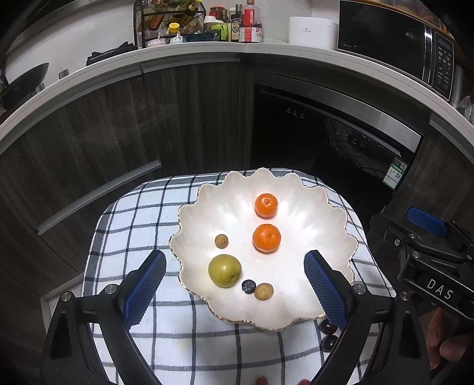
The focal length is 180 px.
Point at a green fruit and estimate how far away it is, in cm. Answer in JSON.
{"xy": [224, 269], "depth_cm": 23.2}
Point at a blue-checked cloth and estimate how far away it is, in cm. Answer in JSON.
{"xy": [183, 342], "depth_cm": 19.4}
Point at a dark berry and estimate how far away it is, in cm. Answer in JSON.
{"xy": [249, 286], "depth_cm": 24.3}
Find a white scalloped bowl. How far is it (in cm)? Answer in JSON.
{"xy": [308, 224], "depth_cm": 32.4}
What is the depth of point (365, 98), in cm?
31.6
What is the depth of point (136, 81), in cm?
38.0
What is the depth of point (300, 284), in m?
0.250
